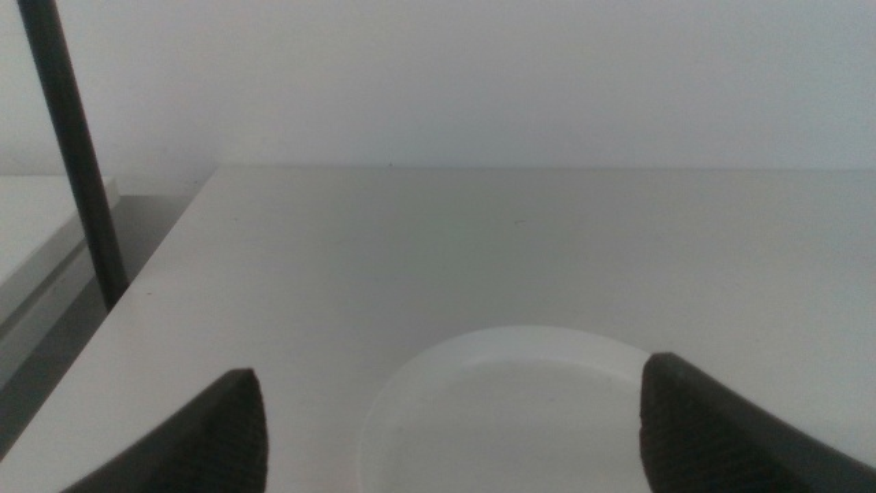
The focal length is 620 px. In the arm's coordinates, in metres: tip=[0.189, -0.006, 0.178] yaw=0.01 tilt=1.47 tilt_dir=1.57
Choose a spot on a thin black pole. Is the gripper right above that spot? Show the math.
Thin black pole: pixel (96, 217)
Where the gripper would land: below the image
Gap right in the image ≈ -0.229 m
Gap up in the image ≈ 0.297 m
Image right, in the arm's axes = (cos(yaw), sin(yaw)) = (cos(0.01), sin(0.01)) = (1.000, 0.010)
Image up, in the arm's axes = (-sin(yaw), cos(yaw)) = (-0.010, 1.000)
Move = gap right × image right + gap up × image up = -0.229 × (1.000, 0.010) + 0.297 × (-0.010, 1.000) = (-0.232, 0.295) m
Target = tip + move = (0.189, -0.006) + (-0.232, 0.295) = (-0.043, 0.289) m
Distance to move = √((-0.232)² + 0.295²) = 0.375 m
Lined up (within 0.02 m)? 0.375 ≥ 0.02, so no
